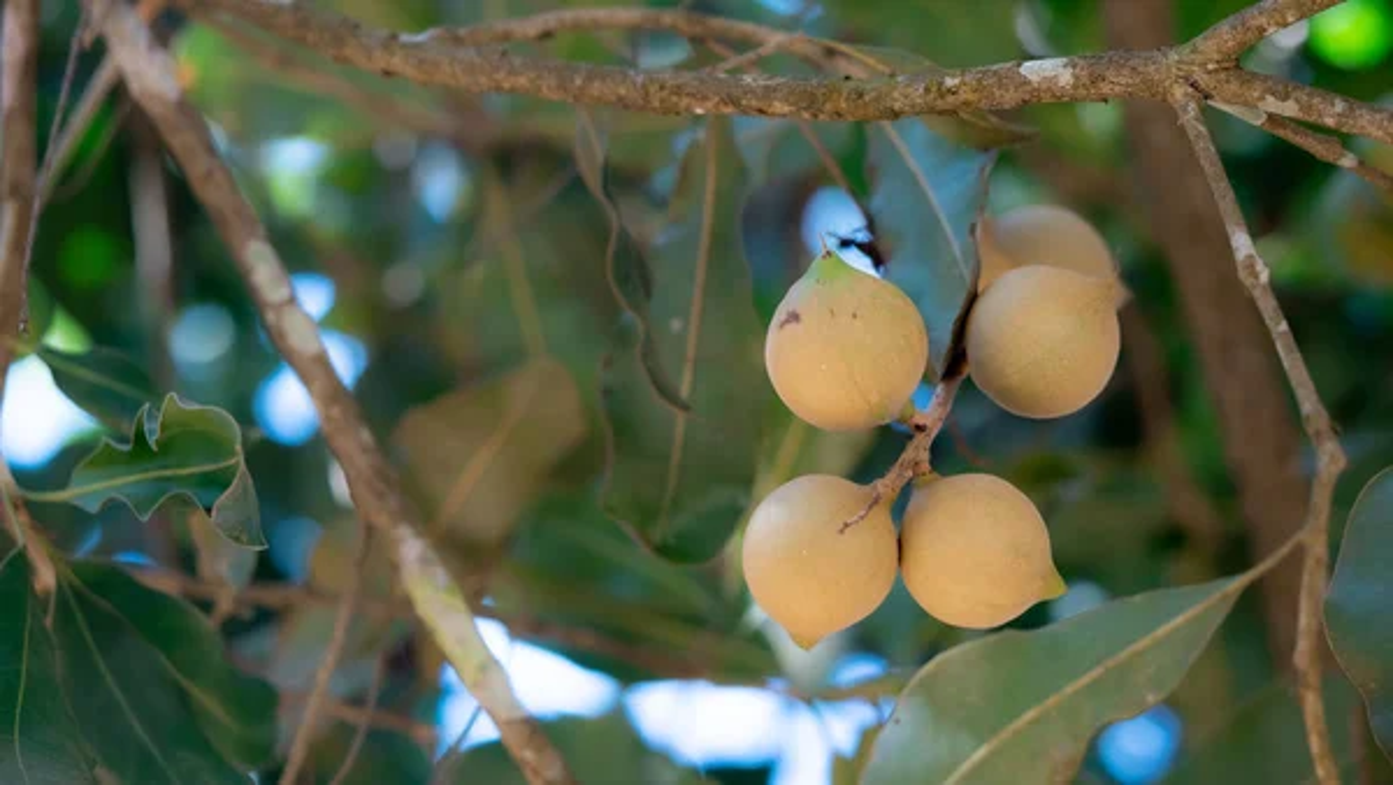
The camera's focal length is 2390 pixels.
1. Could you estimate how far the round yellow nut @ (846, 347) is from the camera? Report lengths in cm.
42.2 centimeters.
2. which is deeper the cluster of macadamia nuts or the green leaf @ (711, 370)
The green leaf.
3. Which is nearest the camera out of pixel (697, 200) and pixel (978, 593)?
Pixel (978, 593).
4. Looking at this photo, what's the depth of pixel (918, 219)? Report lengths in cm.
49.0 centimeters.
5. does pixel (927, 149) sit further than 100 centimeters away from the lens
No.
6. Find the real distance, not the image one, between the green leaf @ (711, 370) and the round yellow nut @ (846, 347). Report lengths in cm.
11.5 centimeters.
